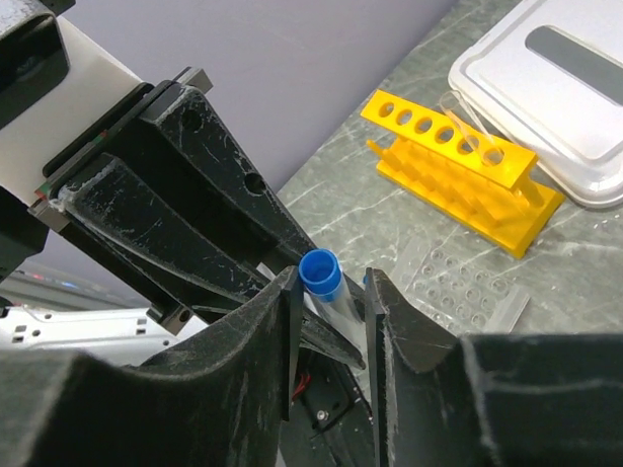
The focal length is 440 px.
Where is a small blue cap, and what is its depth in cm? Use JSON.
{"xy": [317, 266], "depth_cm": 14.4}
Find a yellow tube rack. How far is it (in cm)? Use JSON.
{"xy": [427, 175], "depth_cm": 53.9}
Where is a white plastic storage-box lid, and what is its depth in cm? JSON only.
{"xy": [616, 69], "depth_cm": 45.0}
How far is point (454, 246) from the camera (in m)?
0.496
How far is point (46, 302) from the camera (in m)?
0.528
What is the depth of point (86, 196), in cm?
13.6
